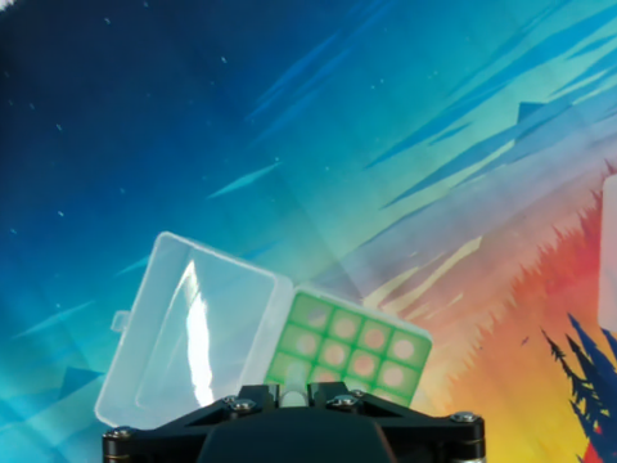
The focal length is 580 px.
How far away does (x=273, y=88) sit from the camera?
1.534ft

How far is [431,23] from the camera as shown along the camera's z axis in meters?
0.467

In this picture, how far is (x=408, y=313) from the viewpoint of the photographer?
1.534 ft

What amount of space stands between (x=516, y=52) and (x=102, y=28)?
331 mm

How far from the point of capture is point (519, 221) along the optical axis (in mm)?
468

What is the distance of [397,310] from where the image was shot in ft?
1.533

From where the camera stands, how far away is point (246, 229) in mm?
467

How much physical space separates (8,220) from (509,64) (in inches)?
16.53

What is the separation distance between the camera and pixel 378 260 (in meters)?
0.468

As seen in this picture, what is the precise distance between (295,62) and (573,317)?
30.2 centimetres

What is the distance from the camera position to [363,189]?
0.468 m

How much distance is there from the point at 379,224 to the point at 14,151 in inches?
11.79

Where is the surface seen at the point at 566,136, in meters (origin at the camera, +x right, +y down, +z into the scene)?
(0.205, -0.075, 0.468)

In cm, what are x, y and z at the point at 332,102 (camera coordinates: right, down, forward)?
(1.9, -10.4, 46.8)

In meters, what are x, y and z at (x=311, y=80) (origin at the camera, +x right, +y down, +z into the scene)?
(0.003, -0.121, 0.468)

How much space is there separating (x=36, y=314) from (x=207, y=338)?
140 mm

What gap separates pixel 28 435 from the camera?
18.19 inches

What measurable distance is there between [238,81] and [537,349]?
32.2 centimetres
